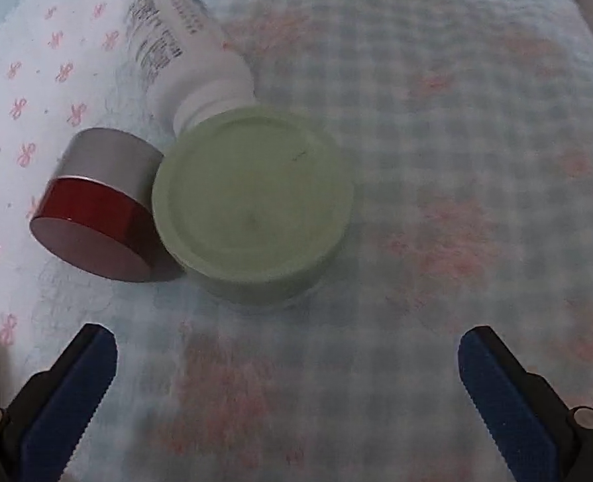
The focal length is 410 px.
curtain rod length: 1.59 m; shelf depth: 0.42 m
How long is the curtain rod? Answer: 1.59 m
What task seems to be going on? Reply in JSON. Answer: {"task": "possibly reaching for or picking up one of the containers on the cloth"}
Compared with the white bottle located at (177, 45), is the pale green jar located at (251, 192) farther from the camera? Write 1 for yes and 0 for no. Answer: 0
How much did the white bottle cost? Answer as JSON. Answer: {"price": null, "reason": "can't tell from the photo"}
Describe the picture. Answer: A gripper's two dark fingers are open above a checked, flowery cloth holding a round container with a pale green top, a red and silver cylinder and a white bottle.
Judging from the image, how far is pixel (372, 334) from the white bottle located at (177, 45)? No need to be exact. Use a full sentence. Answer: From pixel (372, 334) to the white bottle located at (177, 45) it is 146 mm.
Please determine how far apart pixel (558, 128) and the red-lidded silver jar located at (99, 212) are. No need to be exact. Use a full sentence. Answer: The distance separating pixel (558, 128) and the red-lidded silver jar located at (99, 212) is roughly 235 mm.
